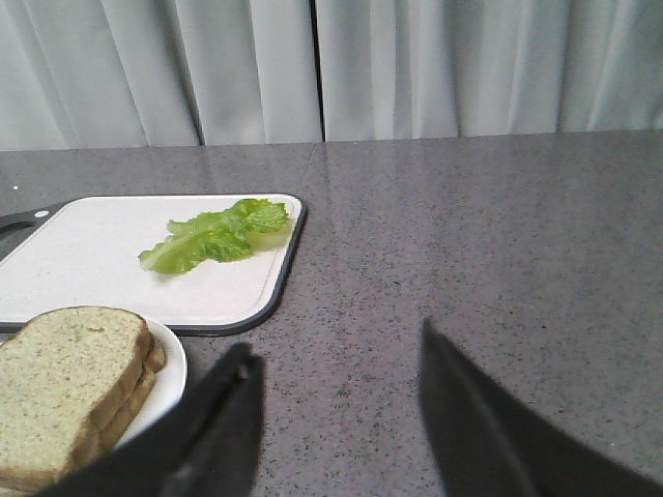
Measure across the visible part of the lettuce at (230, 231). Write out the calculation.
Physical size ~ 15.1 cm
Edge pixels: (139, 259), (287, 215)
Size in the image = sqrt((287 - 139)**2 + (259 - 215)**2) = 154 px
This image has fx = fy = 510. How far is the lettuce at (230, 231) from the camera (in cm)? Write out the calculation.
Depth = focal length * physical size / size in the image = 510 * 15.1 / 154 = 50.0 cm
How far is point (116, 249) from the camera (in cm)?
54.5
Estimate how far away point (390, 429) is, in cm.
33.2
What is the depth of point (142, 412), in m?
0.35
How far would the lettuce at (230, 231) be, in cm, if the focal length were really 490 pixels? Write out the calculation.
Depth = focal length * physical size / size in the image = 490 * 15.1 / 154 = 48.0 cm
